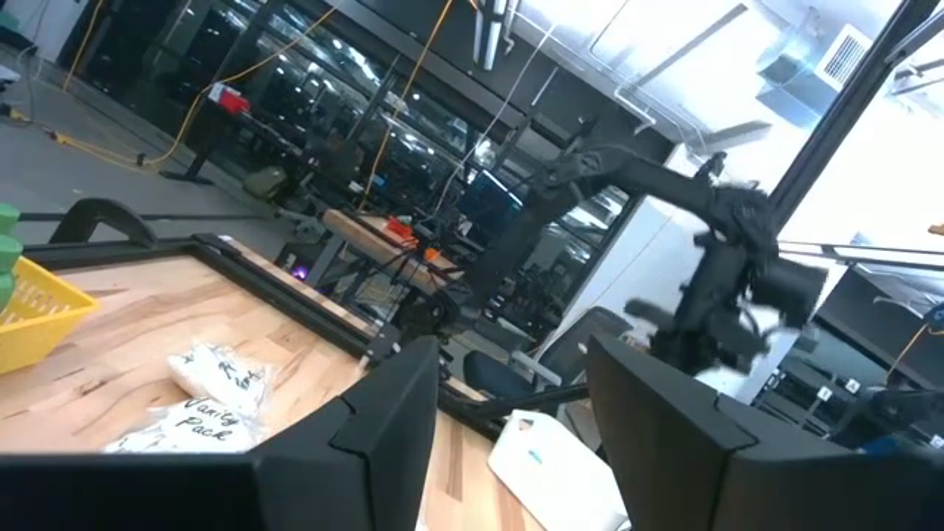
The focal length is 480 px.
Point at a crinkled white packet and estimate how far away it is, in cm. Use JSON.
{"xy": [217, 376], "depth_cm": 42.4}
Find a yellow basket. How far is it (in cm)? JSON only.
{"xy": [44, 304], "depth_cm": 36.4}
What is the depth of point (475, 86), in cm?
429.2
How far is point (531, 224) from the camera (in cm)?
70.8
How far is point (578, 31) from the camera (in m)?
3.969
